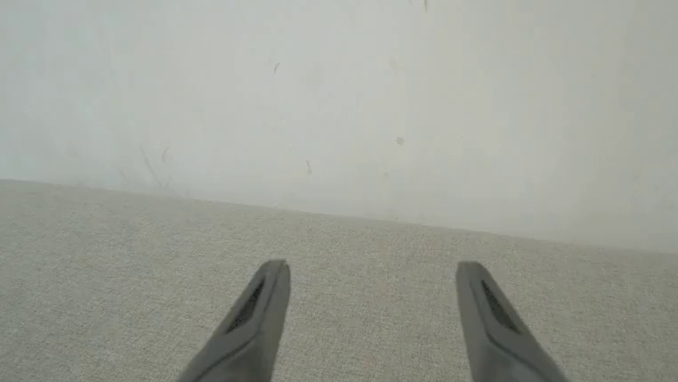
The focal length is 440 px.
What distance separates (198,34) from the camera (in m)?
0.56

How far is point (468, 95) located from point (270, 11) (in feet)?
0.79

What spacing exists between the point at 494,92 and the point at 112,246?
1.331 ft

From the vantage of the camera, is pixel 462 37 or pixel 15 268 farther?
pixel 462 37

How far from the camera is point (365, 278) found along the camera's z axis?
342 millimetres

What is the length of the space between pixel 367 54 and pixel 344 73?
1.38 inches

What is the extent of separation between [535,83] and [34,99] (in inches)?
28.00

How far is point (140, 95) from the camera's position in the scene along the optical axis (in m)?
0.63

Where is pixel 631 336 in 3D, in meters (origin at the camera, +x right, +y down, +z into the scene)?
(0.196, 0.098, 0.276)

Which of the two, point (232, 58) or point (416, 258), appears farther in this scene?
point (232, 58)

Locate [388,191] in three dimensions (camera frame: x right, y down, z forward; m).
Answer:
(0.064, 0.002, 0.574)

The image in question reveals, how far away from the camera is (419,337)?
0.28 m

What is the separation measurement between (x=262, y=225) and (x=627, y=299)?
0.32 m

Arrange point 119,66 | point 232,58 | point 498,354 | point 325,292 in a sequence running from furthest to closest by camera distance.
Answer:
1. point 119,66
2. point 232,58
3. point 325,292
4. point 498,354

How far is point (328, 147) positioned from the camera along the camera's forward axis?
0.57 metres

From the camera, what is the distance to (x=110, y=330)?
0.30m

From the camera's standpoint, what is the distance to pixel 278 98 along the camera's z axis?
22.21 inches

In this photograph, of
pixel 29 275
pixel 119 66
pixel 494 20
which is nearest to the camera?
pixel 29 275

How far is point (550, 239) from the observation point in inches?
20.72

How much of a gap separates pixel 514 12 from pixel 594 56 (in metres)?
0.09

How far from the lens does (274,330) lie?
0.304 ft

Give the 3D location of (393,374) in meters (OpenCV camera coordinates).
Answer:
(0.032, 0.109, 0.254)

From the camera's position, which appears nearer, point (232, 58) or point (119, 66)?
point (232, 58)
